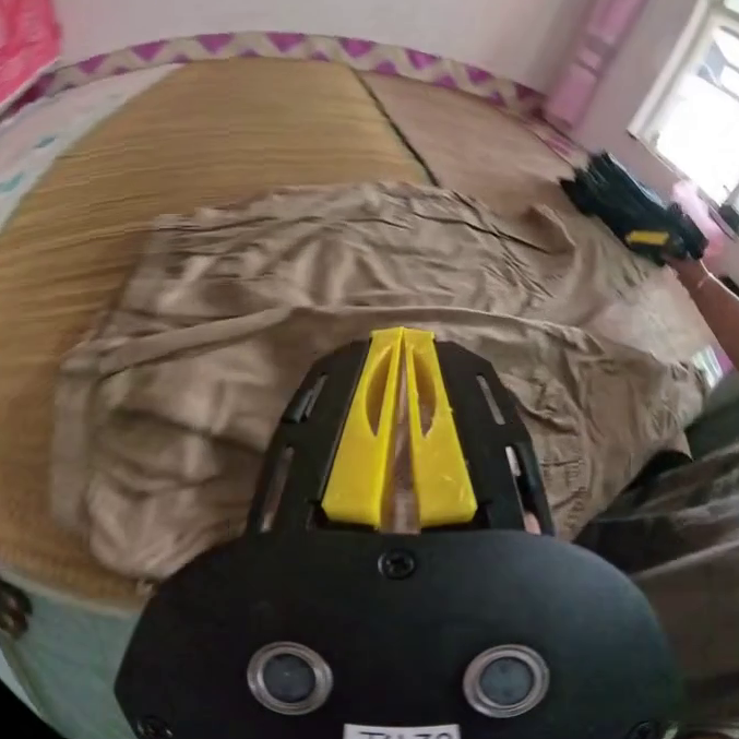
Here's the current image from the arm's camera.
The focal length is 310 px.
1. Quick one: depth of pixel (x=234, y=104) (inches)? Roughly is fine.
roughly 34 in
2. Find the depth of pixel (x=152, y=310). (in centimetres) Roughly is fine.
roughly 42 cm
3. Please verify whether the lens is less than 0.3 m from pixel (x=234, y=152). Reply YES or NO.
NO
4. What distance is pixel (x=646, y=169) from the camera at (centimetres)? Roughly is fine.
roughly 141 cm
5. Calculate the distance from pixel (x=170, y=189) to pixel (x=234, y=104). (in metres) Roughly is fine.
roughly 0.69 m
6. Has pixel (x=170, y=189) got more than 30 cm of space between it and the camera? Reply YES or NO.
YES
